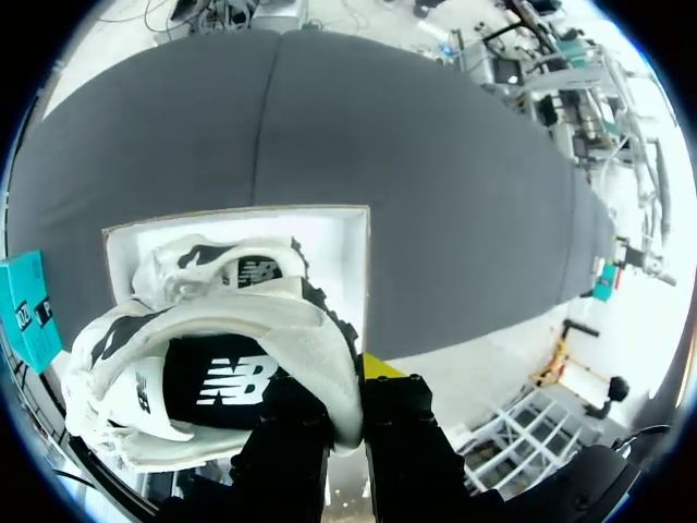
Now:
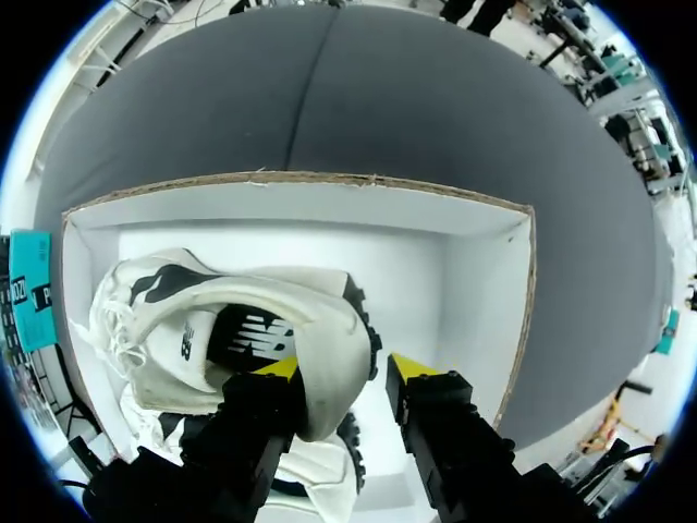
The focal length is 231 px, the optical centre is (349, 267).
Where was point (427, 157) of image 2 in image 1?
[333, 165]
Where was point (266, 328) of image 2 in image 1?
[256, 266]
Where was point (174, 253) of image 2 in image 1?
[191, 238]
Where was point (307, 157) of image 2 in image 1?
[264, 172]
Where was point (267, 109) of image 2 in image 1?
[236, 139]
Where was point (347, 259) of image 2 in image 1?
[290, 229]
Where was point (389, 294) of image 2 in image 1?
[313, 243]
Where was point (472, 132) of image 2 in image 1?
[365, 142]
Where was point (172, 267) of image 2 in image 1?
[200, 245]
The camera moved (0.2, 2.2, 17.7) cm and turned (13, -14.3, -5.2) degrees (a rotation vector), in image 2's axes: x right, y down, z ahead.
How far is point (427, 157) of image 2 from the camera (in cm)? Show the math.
In image 1: (333, 165)
Lens distortion: too large to triangulate
Depth ~ 18.7 cm
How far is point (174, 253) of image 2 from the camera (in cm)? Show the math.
In image 1: (191, 238)
Lens distortion: too large to triangulate
Depth ~ 16.5 cm
